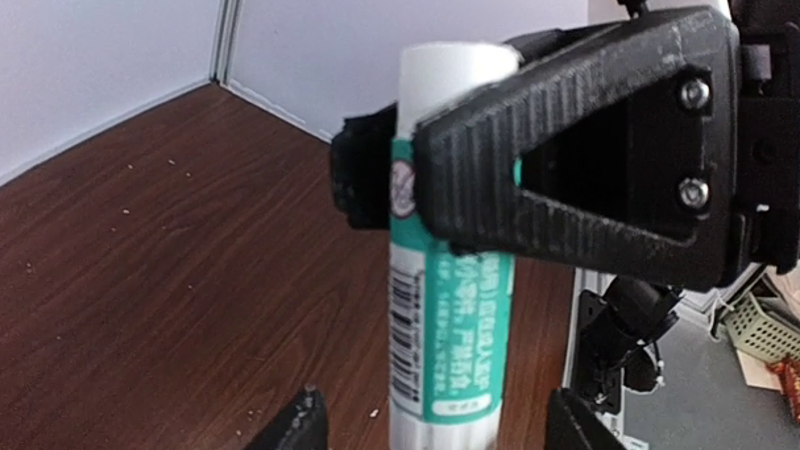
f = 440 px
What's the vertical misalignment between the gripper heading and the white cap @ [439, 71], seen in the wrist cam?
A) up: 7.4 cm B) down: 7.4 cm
A) up: 7.4 cm
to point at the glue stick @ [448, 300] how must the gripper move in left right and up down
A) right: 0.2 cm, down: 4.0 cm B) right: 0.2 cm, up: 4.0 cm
B) right: 0.2 cm, up: 4.0 cm
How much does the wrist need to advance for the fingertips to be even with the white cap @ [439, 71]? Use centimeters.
0.7 cm
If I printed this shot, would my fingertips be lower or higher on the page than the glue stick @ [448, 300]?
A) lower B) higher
A) lower
